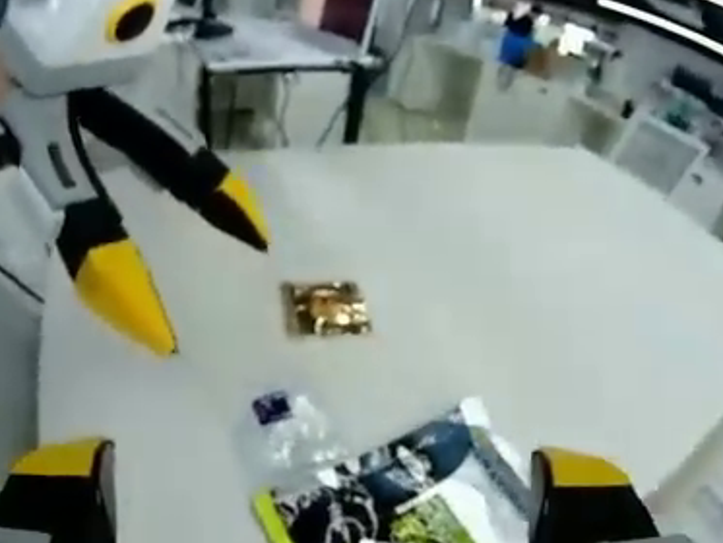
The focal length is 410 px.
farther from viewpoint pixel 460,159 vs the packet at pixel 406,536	pixel 460,159
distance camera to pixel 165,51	132.4 cm
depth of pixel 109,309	13.3 cm
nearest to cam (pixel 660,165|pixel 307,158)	pixel 307,158
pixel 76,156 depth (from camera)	13.5 cm
